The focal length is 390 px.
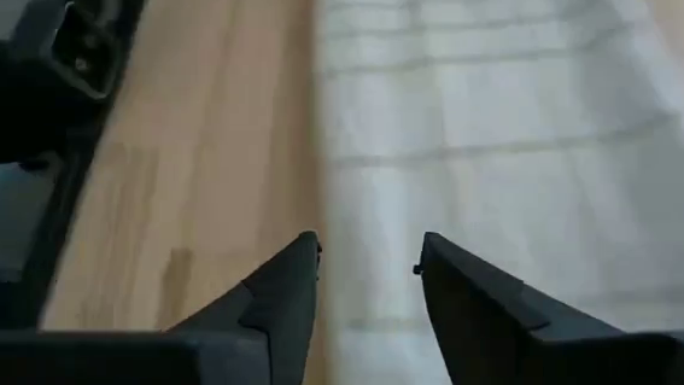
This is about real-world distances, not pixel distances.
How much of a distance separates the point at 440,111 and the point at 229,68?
13.5cm

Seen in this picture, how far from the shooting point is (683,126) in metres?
0.201

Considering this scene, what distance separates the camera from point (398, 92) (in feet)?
0.747

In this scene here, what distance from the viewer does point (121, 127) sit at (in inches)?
9.47

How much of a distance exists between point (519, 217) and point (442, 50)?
112 mm

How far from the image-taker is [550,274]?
0.589 feet

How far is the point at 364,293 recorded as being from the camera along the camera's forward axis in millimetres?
186

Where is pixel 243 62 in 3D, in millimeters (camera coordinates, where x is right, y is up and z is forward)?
(-63, 83, 250)

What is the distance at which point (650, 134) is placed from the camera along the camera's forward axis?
200mm

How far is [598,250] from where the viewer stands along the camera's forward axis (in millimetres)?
181

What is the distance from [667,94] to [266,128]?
0.732ft

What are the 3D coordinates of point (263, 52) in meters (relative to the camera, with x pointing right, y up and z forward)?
(-0.050, 0.090, 0.251)

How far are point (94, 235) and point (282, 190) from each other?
0.350 feet

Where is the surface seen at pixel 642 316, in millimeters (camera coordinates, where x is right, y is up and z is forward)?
(131, -54, 168)

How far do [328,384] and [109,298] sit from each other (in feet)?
0.394

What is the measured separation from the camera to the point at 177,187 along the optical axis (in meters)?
0.220

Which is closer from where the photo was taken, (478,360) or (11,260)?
(478,360)

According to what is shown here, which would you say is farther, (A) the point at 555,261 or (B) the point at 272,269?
(A) the point at 555,261

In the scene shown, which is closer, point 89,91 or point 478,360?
point 478,360

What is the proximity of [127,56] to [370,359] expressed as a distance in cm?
24.4

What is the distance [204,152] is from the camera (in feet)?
0.745
